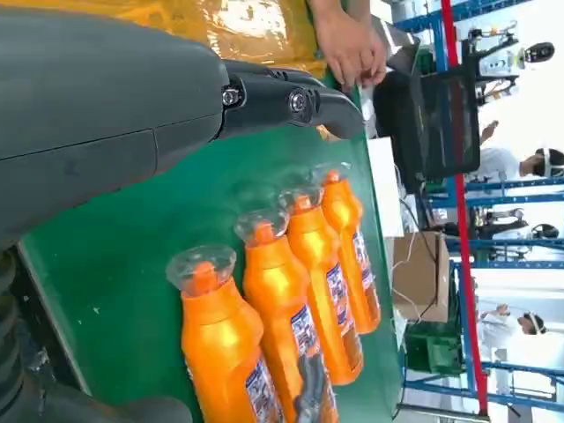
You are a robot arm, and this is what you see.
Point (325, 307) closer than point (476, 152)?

Yes

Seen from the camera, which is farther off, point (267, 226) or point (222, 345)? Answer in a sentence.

As for point (267, 226) and point (222, 345), the farther away is point (267, 226).

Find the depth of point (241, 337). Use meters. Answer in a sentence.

Point (241, 337) has a depth from the camera of 0.331 m.

